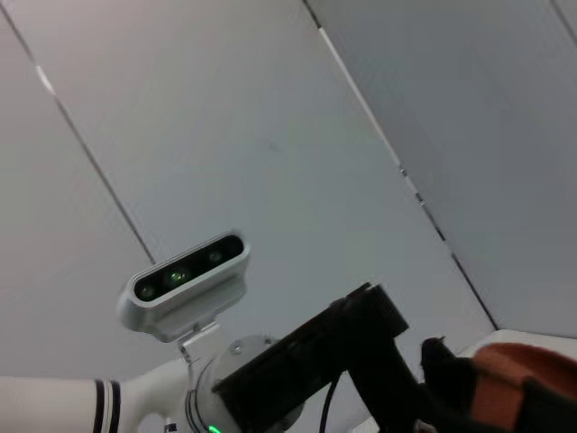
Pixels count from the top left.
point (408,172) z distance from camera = 0.942 m.
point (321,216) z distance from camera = 0.901 m.
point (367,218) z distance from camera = 0.918 m.
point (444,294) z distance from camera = 0.935 m.
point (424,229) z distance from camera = 0.937 m.
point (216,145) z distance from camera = 0.873 m.
